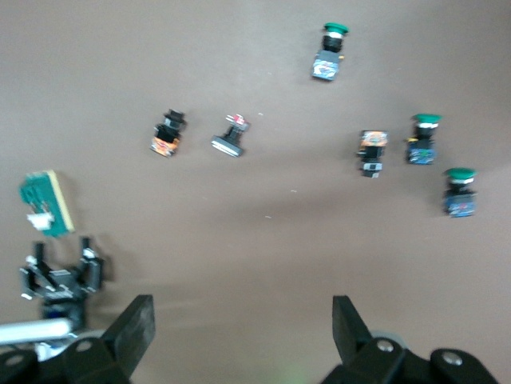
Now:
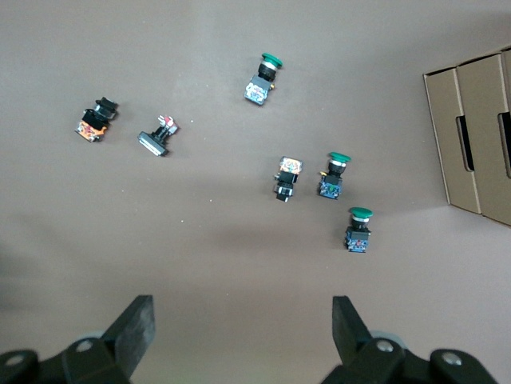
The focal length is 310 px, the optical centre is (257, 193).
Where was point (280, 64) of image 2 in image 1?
[346, 30]
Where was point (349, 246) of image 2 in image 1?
[451, 212]
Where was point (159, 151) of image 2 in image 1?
[234, 151]
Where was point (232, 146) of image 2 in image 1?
[307, 131]
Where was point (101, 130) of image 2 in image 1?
[173, 142]
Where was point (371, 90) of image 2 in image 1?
[455, 33]
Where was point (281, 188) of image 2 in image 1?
[366, 164]
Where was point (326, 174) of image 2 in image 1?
[416, 139]
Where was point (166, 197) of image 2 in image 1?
[248, 196]
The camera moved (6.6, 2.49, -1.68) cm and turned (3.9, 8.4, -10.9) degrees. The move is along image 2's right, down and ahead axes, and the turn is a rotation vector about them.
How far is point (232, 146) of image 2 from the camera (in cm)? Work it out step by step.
Match in image 1: (307, 131)
Lens distortion: small
With the camera's turn undone = (307, 131) rotated by (-3.9, -8.4, 10.9) degrees = (270, 159)
Disparity in x = 270 − 232 = 38 px
Pixels from centre = 270 − 257 = 13 px
Depth = (focal length × move right − pixels from centre × move ahead) / disparity = (310 × 6.6 − 13 × (-1.68)) / 38 = (2046 − (-21.84)) / 38 = 2067.84 / 38 = 54.4 cm
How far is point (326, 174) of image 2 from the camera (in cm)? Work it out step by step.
Match in image 1: (416, 139)
Lens distortion: small
With the camera's turn undone = (416, 139) rotated by (-3.9, -8.4, 10.9) degrees = (366, 188)
Disparity in x = 366 − 326 = 40 px
Pixels from centre = 366 − 257 = 109 px
Depth = (focal length × move right − pixels from centre × move ahead) / disparity = (310 × 6.6 − 109 × (-1.68)) / 40 = (2046 − (-183.12)) / 40 = 2229.12 / 40 = 55.7 cm
